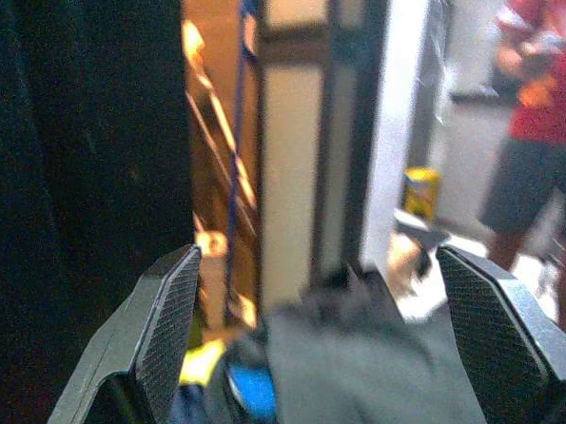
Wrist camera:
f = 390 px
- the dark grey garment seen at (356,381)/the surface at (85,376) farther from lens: the dark grey garment seen at (356,381)
